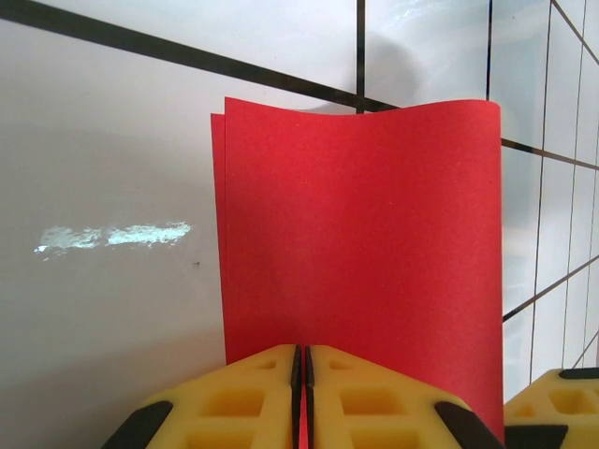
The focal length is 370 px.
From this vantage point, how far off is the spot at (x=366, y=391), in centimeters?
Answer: About 7.0 cm.
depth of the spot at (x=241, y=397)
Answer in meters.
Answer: It's about 0.071 m away.
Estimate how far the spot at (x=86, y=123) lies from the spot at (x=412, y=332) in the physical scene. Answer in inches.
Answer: It's about 3.8 in.
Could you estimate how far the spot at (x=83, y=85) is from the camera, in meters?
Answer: The spot at (x=83, y=85) sits about 0.062 m away.
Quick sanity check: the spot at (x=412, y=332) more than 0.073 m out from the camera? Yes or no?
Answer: yes
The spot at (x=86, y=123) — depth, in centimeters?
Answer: 6.3 cm, roughly.
